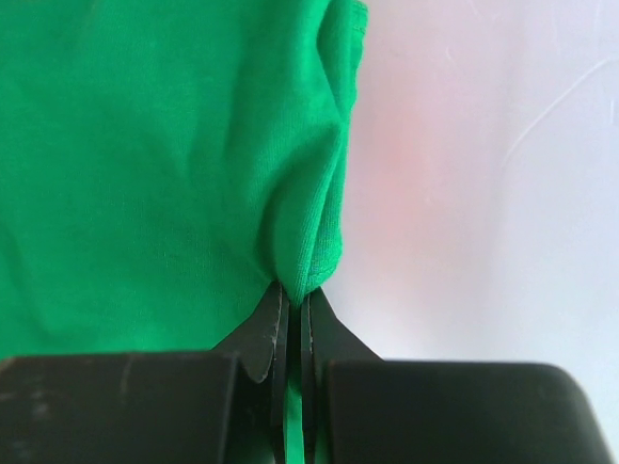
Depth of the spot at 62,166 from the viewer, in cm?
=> I'd say 18.0 centimetres.
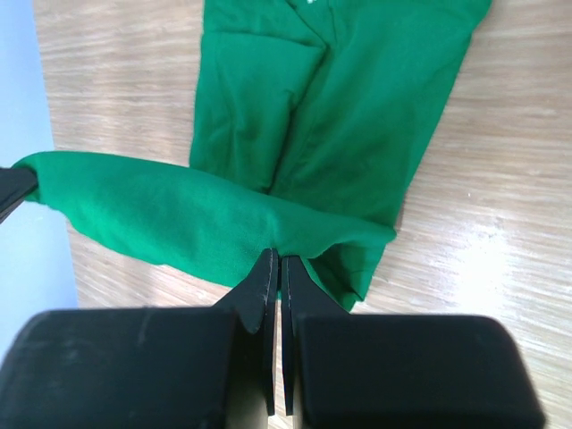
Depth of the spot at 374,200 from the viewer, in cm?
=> I'd say 25.0 centimetres.
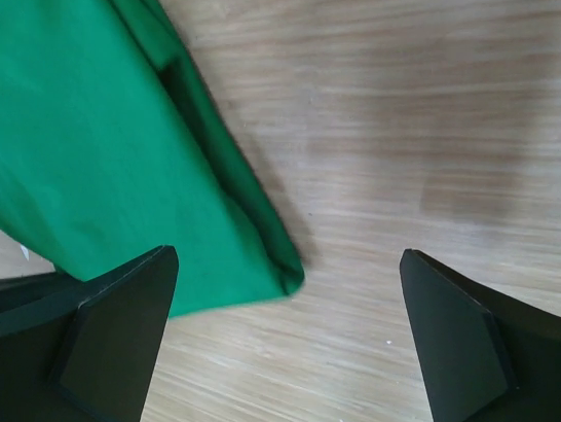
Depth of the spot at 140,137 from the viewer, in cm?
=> I'd say 20.4 centimetres.
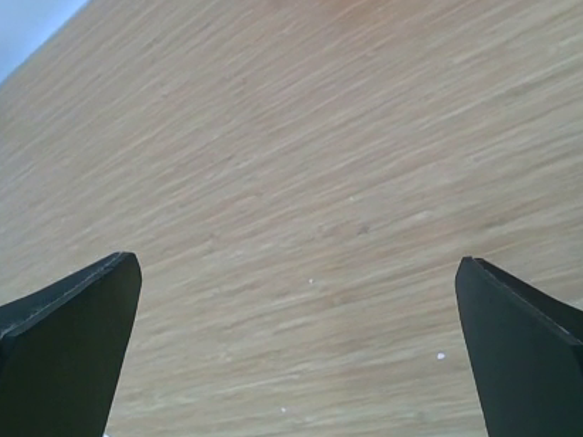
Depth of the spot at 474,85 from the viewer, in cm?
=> I'd say 32.2 centimetres.
